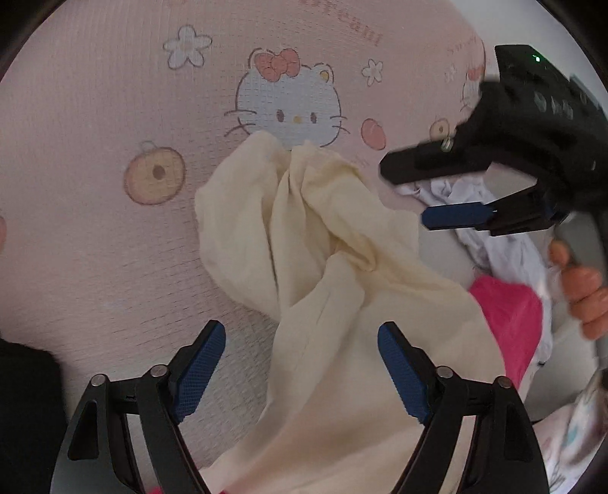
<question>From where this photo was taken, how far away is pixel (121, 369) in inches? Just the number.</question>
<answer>4.6</answer>
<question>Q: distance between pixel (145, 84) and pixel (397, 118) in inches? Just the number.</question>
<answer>16.8</answer>
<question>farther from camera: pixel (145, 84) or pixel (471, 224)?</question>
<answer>pixel (145, 84)</answer>
